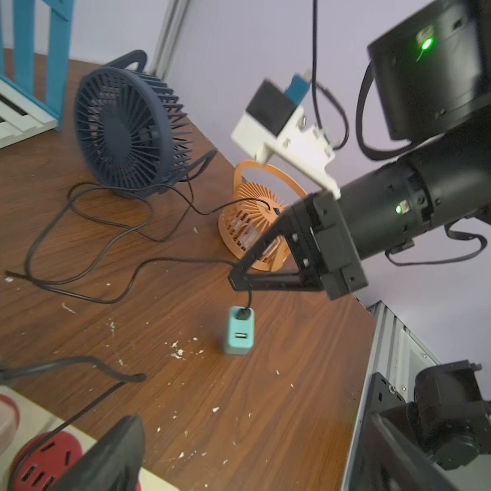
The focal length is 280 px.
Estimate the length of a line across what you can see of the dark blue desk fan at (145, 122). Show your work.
Real size ~ 14.1 cm
Edge pixels: (82, 152), (181, 105)
Size in the image = sqrt((181 - 82)**2 + (152 - 105)**2) = 110 px
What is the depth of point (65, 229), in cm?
30.0
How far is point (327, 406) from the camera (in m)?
0.37
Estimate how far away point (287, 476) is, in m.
0.28
